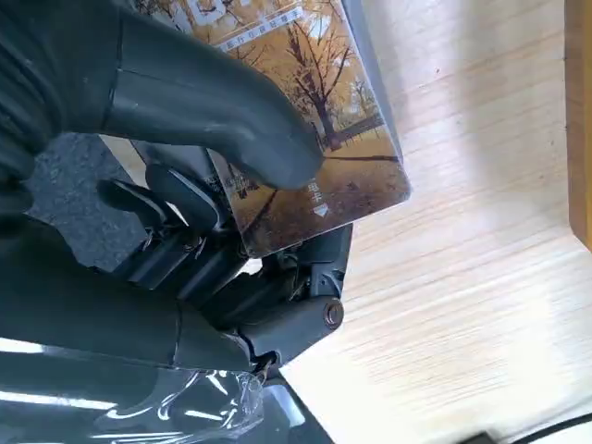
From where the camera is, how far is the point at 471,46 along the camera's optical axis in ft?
0.511

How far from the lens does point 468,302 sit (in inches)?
9.71

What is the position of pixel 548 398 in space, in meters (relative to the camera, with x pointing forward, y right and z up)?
(0.327, 0.213, -0.149)

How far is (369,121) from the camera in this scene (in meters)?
0.118

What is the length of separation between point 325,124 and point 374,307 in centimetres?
15.4

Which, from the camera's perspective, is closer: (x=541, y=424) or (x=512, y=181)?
(x=512, y=181)

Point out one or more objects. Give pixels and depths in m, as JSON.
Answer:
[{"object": "card", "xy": [322, 120], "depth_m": 0.118}]

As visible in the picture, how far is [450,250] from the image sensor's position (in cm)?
21.9

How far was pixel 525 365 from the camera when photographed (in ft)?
0.967

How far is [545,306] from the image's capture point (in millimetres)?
255

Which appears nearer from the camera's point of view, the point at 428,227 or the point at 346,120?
the point at 346,120

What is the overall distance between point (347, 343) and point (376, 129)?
0.180 m

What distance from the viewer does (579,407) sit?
34.2cm

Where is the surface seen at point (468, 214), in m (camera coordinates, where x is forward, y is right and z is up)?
(0.205, 0.090, 0.004)

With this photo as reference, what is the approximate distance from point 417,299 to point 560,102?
129 mm

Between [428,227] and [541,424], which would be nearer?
[428,227]

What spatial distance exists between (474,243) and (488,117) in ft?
0.244

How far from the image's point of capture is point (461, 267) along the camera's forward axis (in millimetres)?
228
